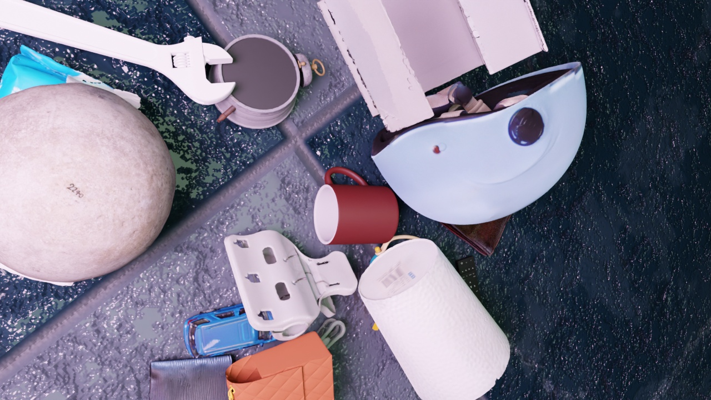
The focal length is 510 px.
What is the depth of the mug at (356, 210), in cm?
63.8
